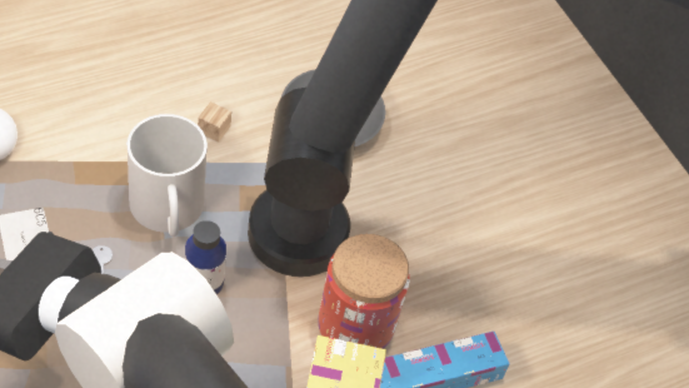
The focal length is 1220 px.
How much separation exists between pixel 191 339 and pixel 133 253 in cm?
42.6

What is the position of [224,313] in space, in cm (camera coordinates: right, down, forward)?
(-10.7, 10.6, 108.4)

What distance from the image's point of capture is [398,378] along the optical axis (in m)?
1.33

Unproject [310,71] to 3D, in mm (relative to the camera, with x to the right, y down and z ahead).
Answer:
(-44, -158, 1588)

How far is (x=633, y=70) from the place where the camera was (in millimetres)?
1645

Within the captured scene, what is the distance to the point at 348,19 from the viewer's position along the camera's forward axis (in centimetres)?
115.9

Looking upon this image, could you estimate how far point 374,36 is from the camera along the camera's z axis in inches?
44.94

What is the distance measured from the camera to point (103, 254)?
4.635ft

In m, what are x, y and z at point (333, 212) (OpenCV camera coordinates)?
(-0.013, 0.022, 1.451)

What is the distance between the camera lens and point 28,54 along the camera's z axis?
62.46 inches

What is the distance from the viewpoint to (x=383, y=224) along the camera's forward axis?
1493 millimetres

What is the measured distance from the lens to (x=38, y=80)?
156.2 cm

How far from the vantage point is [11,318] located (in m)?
1.12
